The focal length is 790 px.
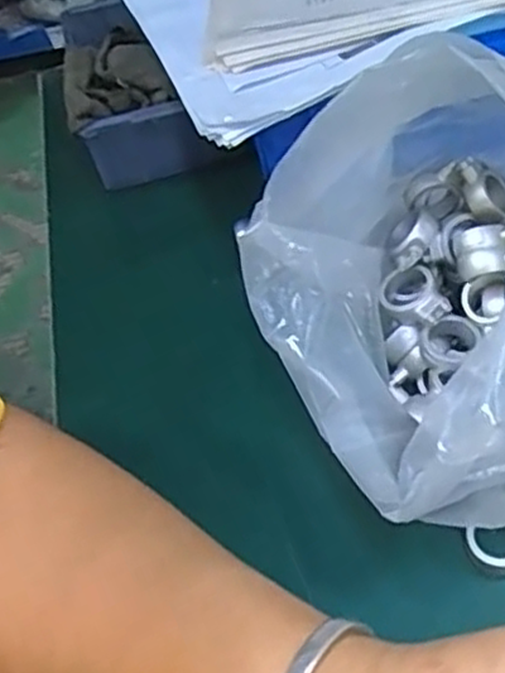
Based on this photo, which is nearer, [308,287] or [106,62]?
[308,287]

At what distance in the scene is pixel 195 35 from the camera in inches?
16.78

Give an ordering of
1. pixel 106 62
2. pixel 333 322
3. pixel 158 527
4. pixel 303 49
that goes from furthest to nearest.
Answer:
1. pixel 106 62
2. pixel 303 49
3. pixel 333 322
4. pixel 158 527

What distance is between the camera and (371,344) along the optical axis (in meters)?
0.34

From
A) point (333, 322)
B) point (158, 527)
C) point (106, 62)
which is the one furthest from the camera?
point (106, 62)

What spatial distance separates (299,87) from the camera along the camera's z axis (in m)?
0.37

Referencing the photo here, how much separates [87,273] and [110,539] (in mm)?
213

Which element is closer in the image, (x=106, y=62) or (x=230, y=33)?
(x=230, y=33)

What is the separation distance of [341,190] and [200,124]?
8.2 cm

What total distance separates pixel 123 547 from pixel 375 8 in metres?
0.28

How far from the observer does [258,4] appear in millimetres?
406

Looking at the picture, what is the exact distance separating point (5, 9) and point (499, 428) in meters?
2.52

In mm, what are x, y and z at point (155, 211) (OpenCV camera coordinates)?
(-58, -78, 493)

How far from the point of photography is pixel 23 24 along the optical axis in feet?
7.43

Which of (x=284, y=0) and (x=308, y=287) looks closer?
(x=308, y=287)

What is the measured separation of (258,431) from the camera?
38.5 centimetres

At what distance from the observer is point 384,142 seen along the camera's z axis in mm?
321

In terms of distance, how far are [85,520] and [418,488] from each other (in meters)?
0.12

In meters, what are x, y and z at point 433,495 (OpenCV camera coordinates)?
(0.065, 0.056, 0.285)

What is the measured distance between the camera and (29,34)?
7.463ft

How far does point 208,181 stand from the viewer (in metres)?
0.49

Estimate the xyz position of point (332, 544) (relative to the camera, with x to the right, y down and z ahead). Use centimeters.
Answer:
(3.4, 8.4, 33.8)

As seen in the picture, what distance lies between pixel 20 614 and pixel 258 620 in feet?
0.27
